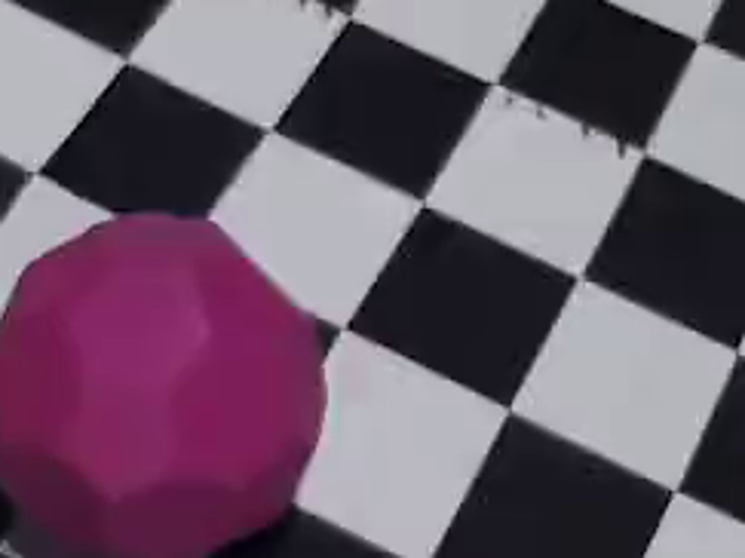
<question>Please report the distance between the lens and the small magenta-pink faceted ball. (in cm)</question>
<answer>14.6 cm</answer>
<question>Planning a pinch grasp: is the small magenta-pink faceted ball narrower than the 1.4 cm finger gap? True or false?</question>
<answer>false</answer>
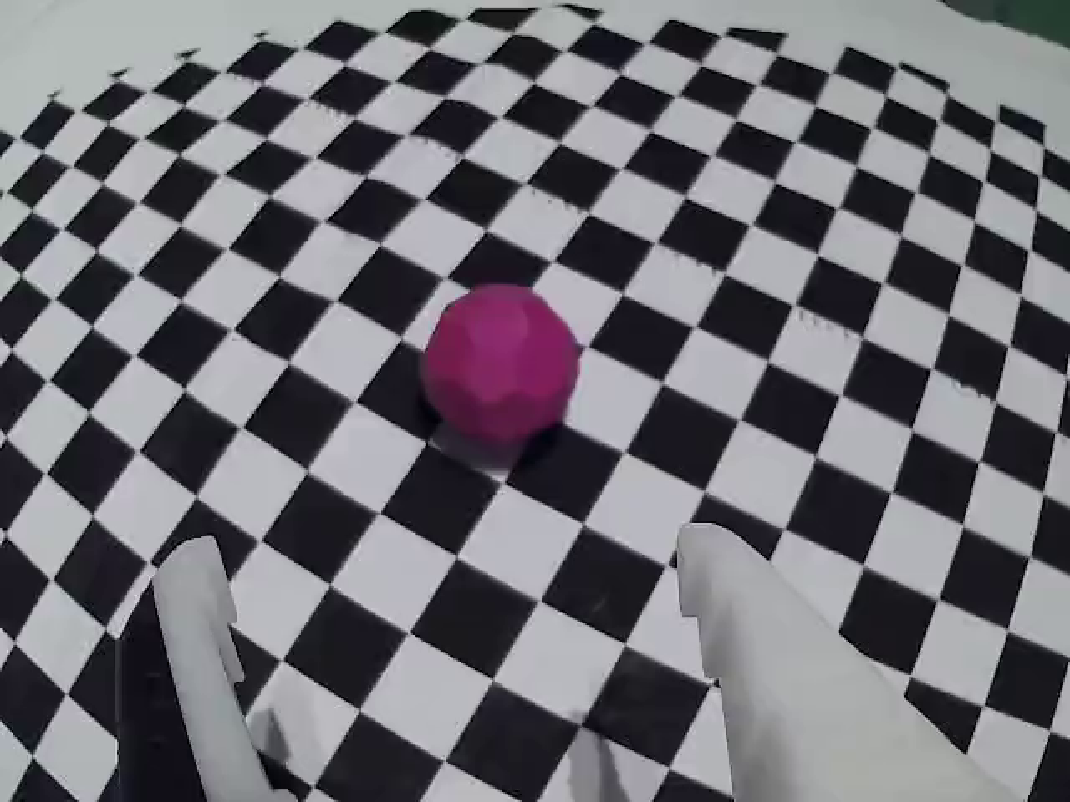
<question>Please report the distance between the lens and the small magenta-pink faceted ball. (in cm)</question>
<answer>18.2 cm</answer>
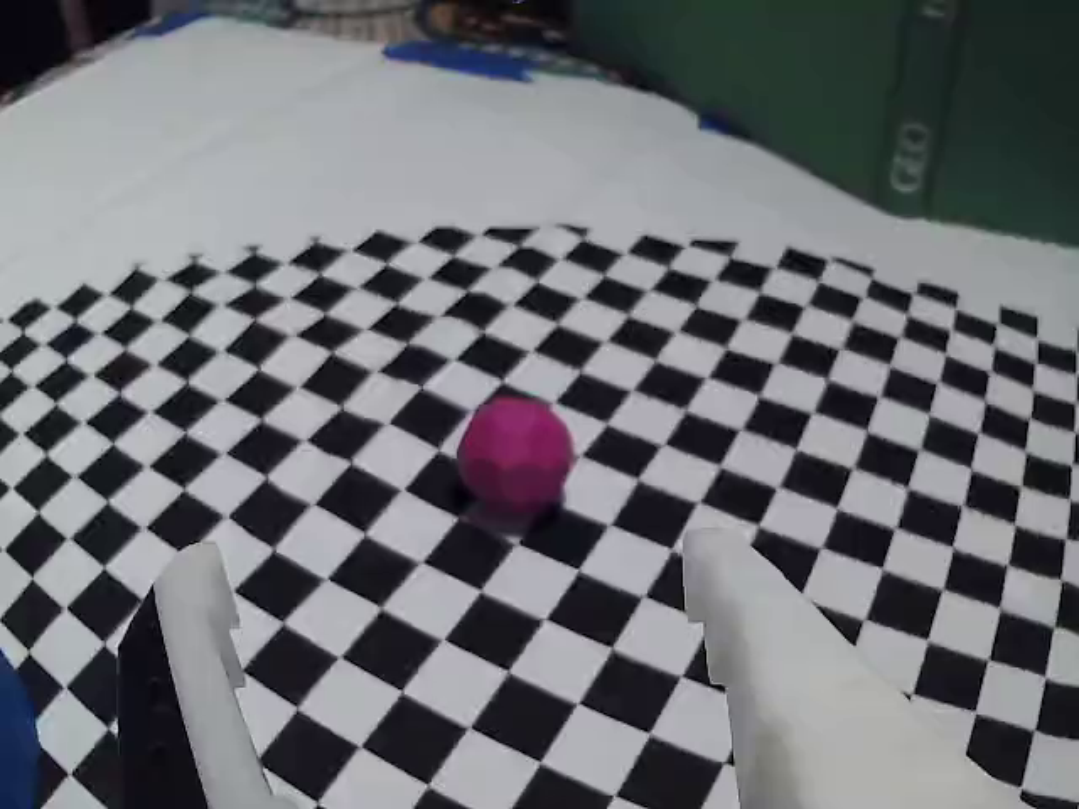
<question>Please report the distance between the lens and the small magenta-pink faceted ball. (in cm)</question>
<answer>25.2 cm</answer>
